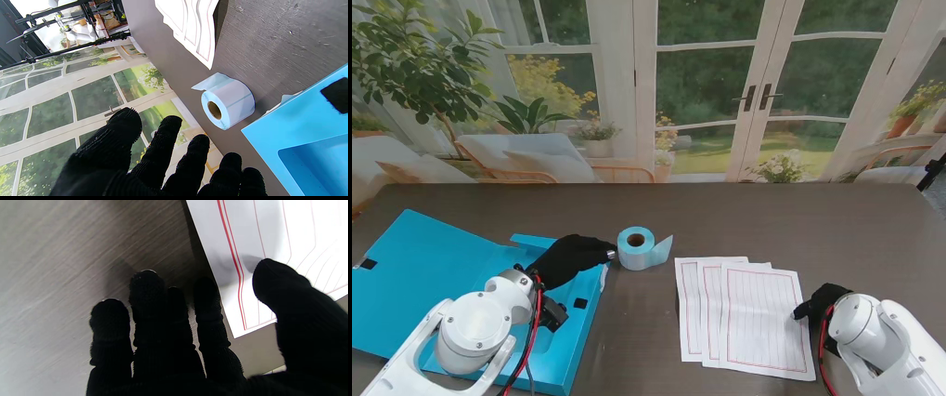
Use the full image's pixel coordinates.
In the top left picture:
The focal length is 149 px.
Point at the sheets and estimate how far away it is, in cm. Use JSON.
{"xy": [193, 25], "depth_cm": 33.0}
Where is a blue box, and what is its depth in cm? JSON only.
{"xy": [293, 141], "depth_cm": 16.9}
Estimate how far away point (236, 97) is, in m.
0.27
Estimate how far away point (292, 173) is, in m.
0.20
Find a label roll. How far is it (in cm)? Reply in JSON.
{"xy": [228, 103], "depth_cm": 26.5}
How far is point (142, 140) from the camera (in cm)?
52.5
